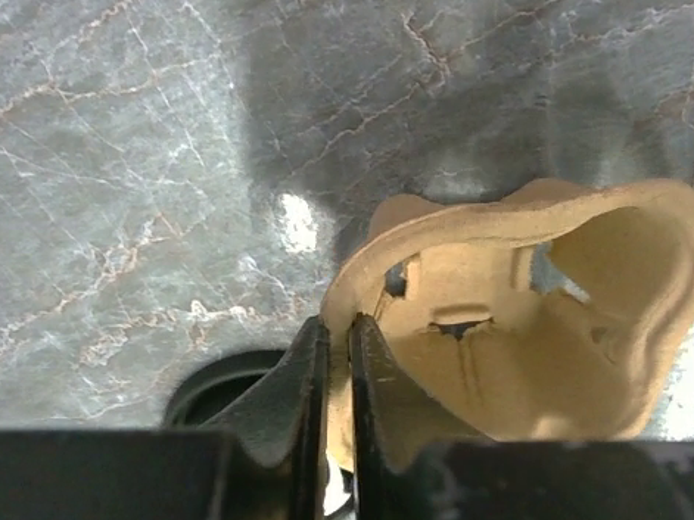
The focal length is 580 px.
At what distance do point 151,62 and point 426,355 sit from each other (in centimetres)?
11.9

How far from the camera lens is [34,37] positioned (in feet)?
0.49

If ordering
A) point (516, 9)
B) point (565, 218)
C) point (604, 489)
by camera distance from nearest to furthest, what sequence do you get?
point (604, 489) < point (565, 218) < point (516, 9)

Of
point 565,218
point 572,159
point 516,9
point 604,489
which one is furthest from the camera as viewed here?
point 572,159

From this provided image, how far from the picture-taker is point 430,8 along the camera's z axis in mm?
149

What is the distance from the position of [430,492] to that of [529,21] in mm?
148

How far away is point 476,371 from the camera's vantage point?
178 mm

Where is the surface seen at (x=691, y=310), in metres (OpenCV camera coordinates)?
(0.084, 0.012, 0.140)

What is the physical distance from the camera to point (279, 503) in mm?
48

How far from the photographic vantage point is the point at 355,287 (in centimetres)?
13.6

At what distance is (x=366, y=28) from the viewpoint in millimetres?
151

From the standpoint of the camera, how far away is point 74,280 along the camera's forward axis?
189mm

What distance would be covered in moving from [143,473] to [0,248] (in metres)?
0.18

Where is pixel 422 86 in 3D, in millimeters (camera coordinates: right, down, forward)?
(21, -48, 159)

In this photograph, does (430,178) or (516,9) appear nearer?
(516,9)

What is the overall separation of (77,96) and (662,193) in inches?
5.94

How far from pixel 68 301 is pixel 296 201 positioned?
0.09 meters

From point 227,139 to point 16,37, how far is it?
60mm

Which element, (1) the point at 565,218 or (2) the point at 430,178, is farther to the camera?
(2) the point at 430,178

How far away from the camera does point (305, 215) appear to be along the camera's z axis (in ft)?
0.58

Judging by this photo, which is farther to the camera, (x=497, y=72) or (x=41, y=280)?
(x=41, y=280)

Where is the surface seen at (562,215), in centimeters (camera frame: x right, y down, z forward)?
(4.8, -1.0, 12.9)

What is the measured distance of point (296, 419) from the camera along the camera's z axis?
8.2cm
